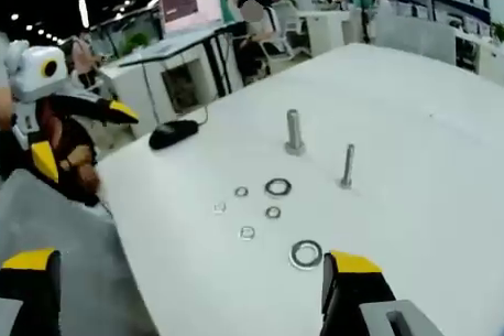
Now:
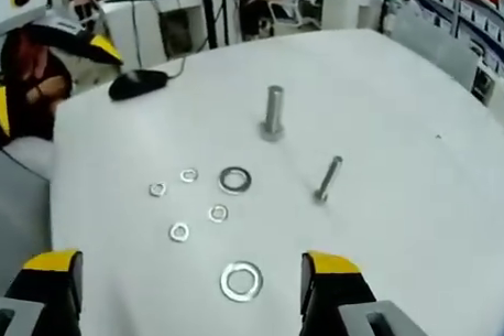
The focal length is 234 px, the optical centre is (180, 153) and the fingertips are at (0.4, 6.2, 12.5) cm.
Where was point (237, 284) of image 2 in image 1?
[303, 258]
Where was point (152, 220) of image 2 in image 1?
[221, 231]
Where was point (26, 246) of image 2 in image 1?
[104, 273]
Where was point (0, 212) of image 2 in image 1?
[68, 249]
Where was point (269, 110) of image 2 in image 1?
[290, 131]
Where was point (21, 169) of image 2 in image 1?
[83, 213]
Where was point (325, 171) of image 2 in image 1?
[344, 162]
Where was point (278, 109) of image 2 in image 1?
[298, 128]
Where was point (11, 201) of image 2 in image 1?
[78, 240]
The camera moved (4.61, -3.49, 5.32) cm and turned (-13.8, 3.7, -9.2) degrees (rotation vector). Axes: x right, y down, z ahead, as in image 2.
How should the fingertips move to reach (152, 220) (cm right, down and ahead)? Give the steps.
Match in image 1: (221, 231)
Lens distortion: small
Corrected for the turn = (221, 231) rotated by (13.8, -3.7, 9.2) degrees = (196, 176)
Shift in x = 196 − 152 = 44 px
Pixels from centre = 196 − 180 = 16 px
Depth = (focal length × move right − pixels from centre × move ahead) / shift = (234 × 4.61 − 16 × 5.32) / 44 = (1078.74 − 85.12) / 44 = 993.62 / 44 = 22.6 cm
Right of the camera ≈ -2.8 cm
Down from the camera ≈ 6.7 cm
Offset = (right, down, depth) − fingertips = (-2.8, 6.7, 22.6) − (0.4, 6.2, 12.5) = (-3.2, 0.5, 10.1) cm
Between the fingers? no
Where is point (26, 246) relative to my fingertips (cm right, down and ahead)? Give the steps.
Match in image 1: (104, 273)
Lens distortion: too large to triangulate
Depth by eye ≈ 19.9 cm
Right of the camera ≈ -16.6 cm
Down from the camera ≈ 10.0 cm
Offset = (right, down, depth) − fingertips = (-16.6, 10.0, 19.9) − (0.4, 6.2, 12.5) = (-17.0, 3.8, 7.4) cm
Between the fingers? no
